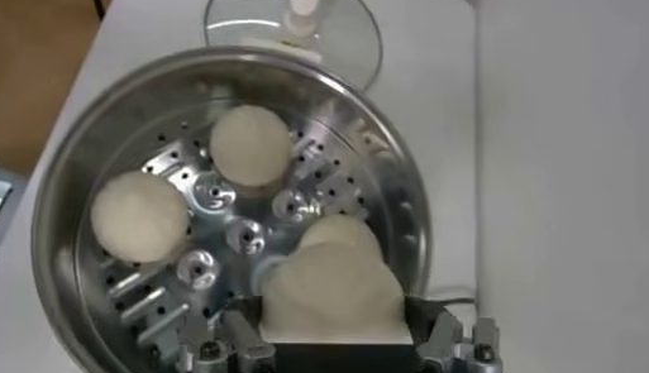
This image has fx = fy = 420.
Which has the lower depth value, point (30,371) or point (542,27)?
point (30,371)
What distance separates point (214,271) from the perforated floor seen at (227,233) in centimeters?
3.6
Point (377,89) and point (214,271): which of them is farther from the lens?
point (377,89)
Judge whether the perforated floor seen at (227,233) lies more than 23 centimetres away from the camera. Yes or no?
yes
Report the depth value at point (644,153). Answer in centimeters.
36.1
